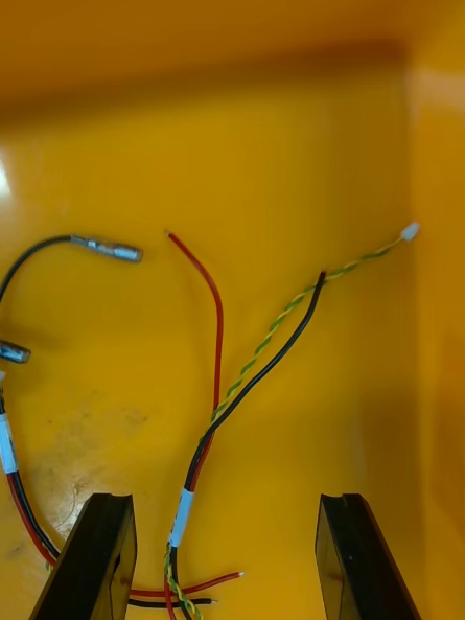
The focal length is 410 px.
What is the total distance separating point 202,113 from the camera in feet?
0.41

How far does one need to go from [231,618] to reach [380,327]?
5.49 inches

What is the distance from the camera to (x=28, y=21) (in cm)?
8.8

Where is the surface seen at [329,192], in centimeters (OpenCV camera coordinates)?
(3.2, -3.8, 13.4)

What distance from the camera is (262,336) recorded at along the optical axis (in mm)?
144

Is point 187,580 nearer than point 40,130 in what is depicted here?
No

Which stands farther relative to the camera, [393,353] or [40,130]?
[393,353]

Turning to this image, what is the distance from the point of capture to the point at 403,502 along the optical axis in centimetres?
16.7

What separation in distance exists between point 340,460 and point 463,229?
0.310ft

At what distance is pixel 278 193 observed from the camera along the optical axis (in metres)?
0.13

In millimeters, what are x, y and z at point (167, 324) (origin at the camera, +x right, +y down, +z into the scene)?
(-22, 5, 141)

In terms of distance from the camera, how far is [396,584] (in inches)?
3.01

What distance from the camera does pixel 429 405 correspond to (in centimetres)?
15.3

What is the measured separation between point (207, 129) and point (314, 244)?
50 millimetres

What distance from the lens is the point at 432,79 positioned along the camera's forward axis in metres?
0.12

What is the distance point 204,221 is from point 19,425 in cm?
9.8

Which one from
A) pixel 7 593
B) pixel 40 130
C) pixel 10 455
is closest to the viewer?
pixel 40 130

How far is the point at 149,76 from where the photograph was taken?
0.12m

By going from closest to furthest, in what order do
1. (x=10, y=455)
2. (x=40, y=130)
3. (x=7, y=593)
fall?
(x=40, y=130) < (x=10, y=455) < (x=7, y=593)

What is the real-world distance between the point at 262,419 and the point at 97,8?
13.1 cm

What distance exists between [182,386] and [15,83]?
0.345 feet

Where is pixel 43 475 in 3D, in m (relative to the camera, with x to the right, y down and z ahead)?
(-0.070, 0.061, 0.152)

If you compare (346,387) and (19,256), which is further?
(346,387)
